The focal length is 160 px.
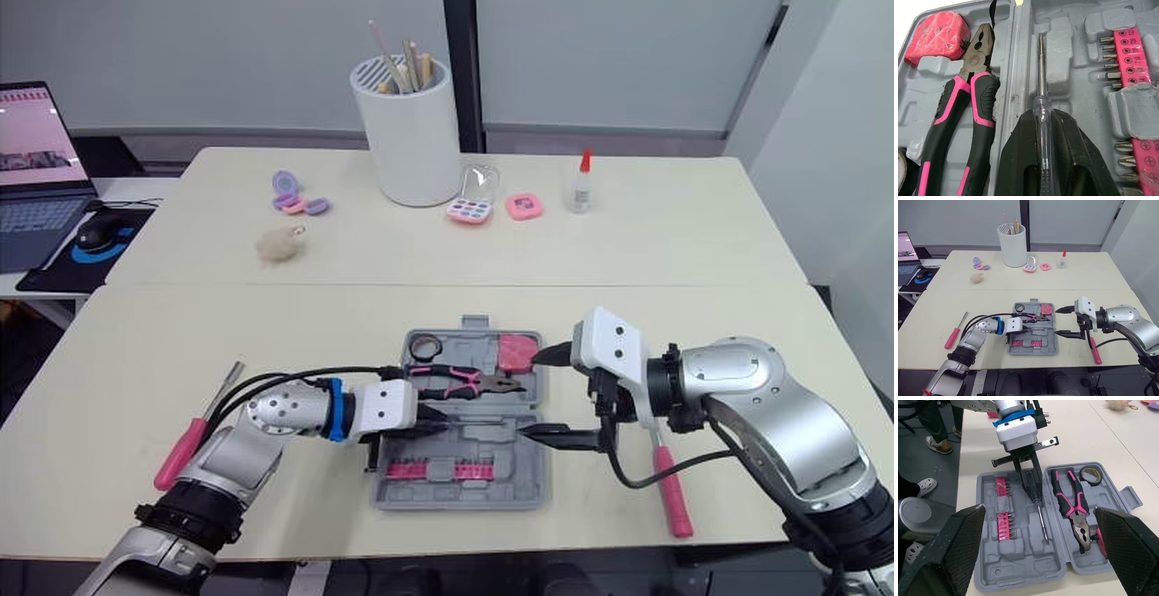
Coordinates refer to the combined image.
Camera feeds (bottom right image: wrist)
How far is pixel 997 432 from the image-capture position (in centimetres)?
19.1

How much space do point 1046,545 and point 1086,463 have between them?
0.610 ft

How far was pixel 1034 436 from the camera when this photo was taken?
0.20 m

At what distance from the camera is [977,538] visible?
87 mm

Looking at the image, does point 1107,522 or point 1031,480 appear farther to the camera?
point 1031,480

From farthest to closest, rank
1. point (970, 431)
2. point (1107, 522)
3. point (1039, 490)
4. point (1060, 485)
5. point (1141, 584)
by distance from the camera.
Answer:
point (970, 431), point (1060, 485), point (1039, 490), point (1107, 522), point (1141, 584)

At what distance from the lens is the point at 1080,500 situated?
268 mm

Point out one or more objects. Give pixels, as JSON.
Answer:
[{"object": "tape measure", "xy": [1100, 543]}]

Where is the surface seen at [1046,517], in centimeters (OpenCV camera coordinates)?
(2.7, 2.9, 25.4)

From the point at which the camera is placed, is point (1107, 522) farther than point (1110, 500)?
No

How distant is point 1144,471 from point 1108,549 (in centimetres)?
33.4

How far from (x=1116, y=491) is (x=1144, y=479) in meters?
0.10

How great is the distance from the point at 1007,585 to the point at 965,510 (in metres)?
0.15

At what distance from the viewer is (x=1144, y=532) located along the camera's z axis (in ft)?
0.21

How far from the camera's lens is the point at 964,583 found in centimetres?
7.0

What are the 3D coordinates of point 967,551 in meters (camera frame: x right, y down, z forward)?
(-0.028, 0.024, 0.072)

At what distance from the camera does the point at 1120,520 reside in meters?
0.07

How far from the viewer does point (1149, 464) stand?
0.35m
